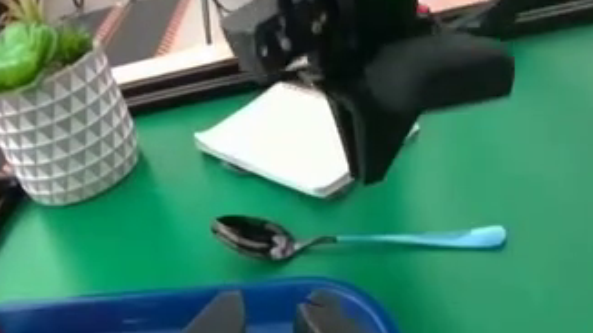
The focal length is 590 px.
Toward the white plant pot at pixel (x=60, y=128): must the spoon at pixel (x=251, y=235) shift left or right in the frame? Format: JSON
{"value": "left"}
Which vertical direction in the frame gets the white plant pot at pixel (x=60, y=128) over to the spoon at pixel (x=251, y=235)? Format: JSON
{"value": "down"}
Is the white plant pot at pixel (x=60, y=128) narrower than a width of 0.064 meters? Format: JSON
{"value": false}
